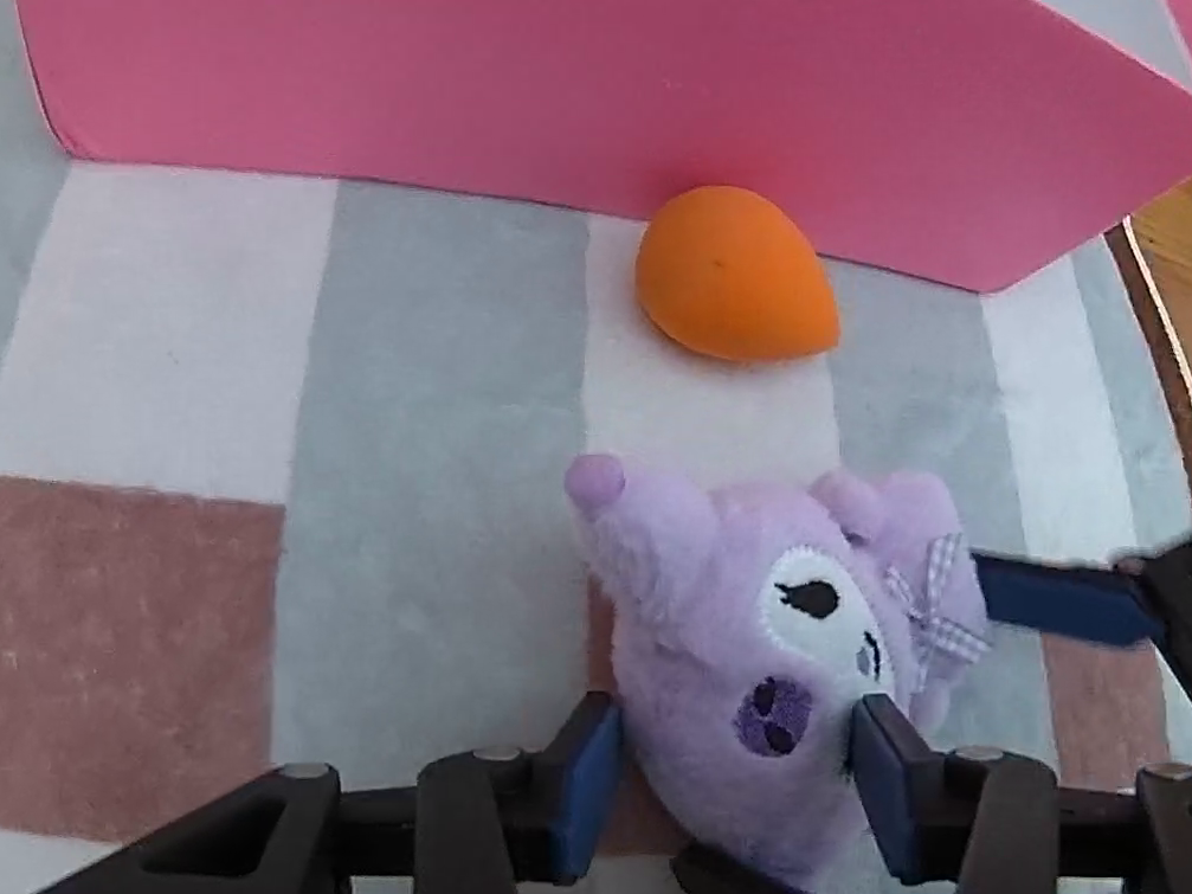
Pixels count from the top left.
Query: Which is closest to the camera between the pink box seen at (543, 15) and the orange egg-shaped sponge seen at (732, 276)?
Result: the pink box
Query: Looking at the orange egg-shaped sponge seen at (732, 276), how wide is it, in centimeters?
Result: around 4.6 cm
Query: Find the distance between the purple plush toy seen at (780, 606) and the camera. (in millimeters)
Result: around 147 mm
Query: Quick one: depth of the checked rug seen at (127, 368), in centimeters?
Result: around 15.5 cm
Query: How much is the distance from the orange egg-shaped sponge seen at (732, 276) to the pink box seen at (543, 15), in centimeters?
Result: around 7.2 cm
